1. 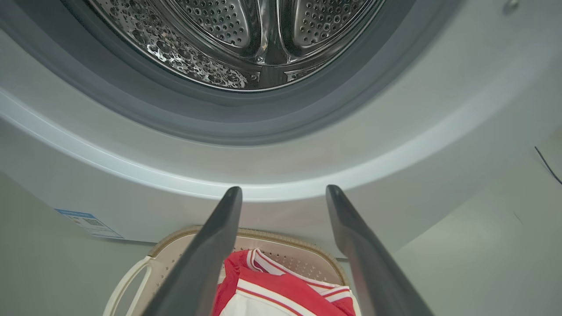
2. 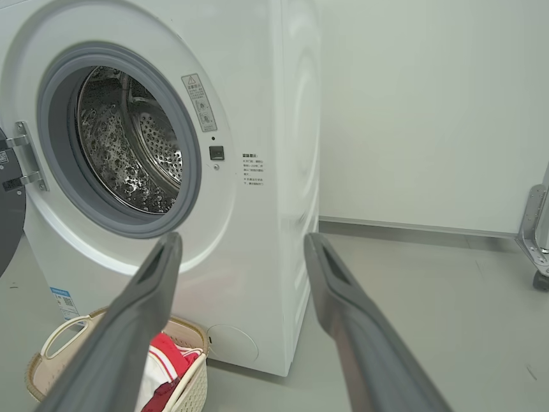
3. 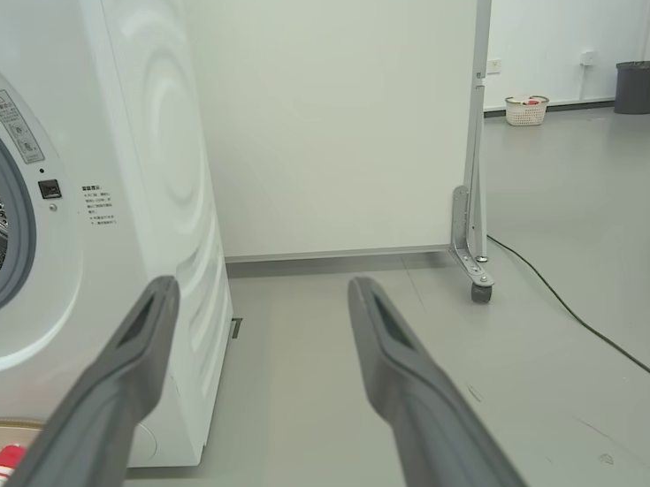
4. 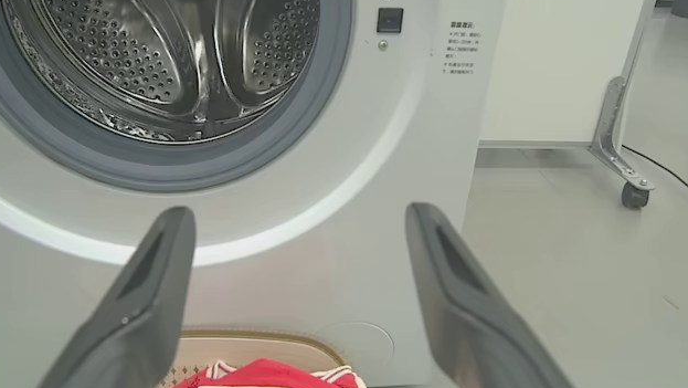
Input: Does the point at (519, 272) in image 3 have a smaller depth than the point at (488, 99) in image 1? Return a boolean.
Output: False
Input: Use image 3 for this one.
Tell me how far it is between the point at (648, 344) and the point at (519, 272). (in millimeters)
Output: 362 mm
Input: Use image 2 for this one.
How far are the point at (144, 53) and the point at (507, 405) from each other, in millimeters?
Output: 904 mm
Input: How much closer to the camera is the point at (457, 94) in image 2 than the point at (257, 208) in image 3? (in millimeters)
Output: 218 mm
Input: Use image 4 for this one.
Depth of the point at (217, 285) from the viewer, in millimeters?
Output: 600 mm
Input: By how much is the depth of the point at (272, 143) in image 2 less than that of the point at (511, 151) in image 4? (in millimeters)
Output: 1025 mm
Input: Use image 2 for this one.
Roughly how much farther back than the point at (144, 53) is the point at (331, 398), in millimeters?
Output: 161 mm
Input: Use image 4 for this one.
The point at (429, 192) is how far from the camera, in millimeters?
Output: 565 mm
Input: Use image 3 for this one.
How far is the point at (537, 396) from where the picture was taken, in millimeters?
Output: 852 mm
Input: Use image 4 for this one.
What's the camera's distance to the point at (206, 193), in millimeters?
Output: 542 mm
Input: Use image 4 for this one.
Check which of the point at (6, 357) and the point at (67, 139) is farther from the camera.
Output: The point at (6, 357)
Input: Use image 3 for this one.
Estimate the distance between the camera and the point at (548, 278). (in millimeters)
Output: 1255 mm
